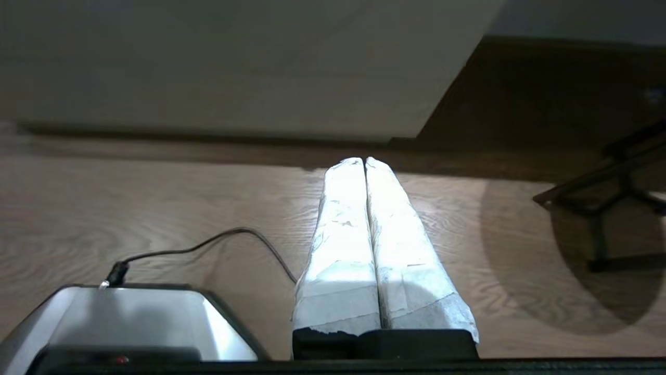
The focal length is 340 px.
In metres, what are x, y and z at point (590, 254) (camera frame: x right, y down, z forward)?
(0.681, 0.173, 0.878)

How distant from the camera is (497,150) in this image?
3.077ft

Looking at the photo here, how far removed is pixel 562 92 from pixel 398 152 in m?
0.550

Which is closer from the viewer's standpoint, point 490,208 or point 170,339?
point 170,339

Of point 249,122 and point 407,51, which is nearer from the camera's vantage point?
point 407,51

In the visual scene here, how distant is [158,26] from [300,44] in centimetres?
21.4

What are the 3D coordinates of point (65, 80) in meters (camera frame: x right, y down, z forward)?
(-0.524, -0.211, 0.651)

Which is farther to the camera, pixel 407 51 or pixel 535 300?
pixel 535 300

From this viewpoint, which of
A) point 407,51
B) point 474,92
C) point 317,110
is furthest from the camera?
point 474,92

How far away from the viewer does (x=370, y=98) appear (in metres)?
0.677

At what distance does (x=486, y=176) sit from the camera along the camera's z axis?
915 millimetres

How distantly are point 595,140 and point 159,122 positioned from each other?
3.907 feet

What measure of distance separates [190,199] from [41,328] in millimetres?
398

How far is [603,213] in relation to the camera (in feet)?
2.894

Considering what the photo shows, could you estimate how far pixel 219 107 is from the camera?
73.5 cm

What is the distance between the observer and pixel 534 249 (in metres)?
0.862

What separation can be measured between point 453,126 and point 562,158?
0.315 m

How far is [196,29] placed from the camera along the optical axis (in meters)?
0.507

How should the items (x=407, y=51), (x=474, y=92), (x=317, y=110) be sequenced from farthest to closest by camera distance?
(x=474, y=92) > (x=317, y=110) > (x=407, y=51)

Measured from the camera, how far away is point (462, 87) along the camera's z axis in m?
0.997

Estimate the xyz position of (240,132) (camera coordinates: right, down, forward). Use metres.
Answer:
(-0.240, -0.146, 0.859)

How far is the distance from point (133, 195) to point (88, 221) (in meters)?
0.124

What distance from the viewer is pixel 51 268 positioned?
81.4 centimetres
